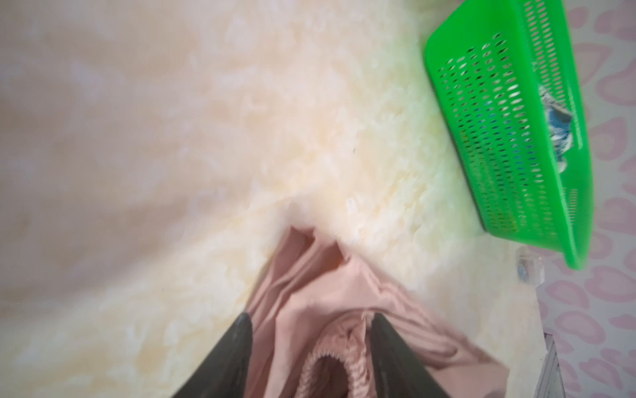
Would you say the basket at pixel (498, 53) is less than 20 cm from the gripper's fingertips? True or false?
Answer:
False.
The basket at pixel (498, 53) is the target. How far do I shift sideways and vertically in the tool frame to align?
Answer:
Right 18.7 cm, up 10.9 cm.
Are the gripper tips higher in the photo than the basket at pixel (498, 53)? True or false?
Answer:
False.
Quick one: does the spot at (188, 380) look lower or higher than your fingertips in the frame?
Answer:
Lower.
